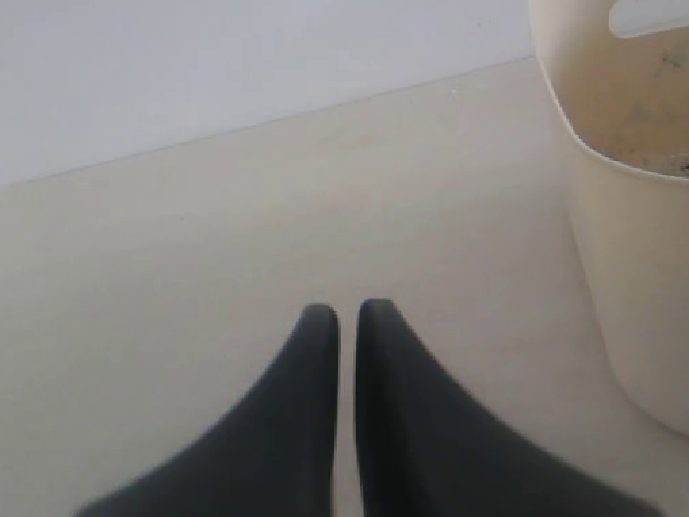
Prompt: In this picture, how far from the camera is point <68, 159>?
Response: about 0.733 metres

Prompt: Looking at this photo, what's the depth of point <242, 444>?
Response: about 0.073 metres

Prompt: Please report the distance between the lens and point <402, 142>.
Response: about 0.592 metres

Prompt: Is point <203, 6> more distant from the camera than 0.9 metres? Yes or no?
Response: no

